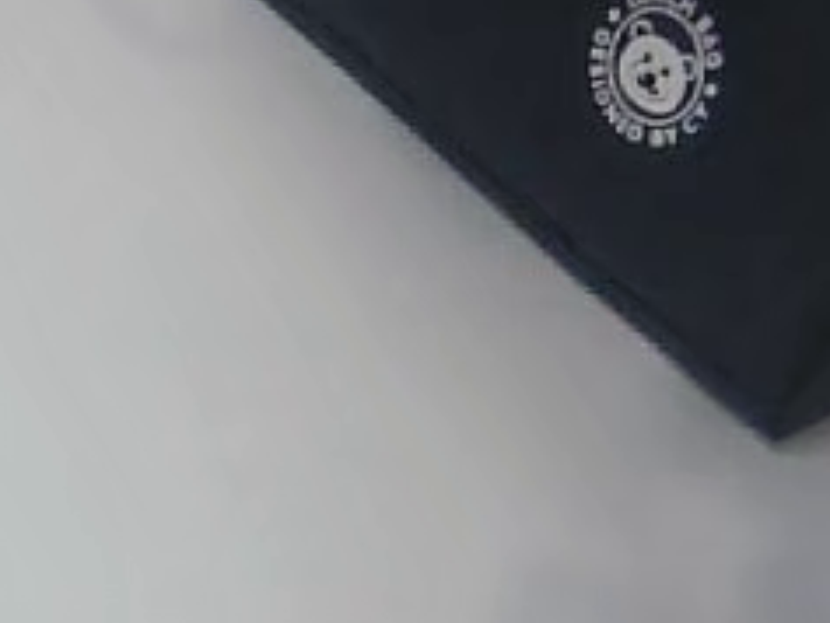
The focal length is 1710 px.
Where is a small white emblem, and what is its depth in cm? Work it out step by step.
Position in the image: (660, 54)
Edges: (607, 17), (708, 118)
Size in the image = sqrt((708 - 607)**2 + (118 - 17)**2) = 143 px
True size ~ 2.9 cm
Depth = focal length * true size / size in the image = 1710 * 2.9 / 143 = 34.7 cm
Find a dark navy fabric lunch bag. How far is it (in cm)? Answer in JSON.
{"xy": [807, 1], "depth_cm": 30.5}
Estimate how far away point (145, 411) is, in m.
0.37
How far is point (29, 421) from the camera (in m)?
0.36
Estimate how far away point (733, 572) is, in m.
0.35
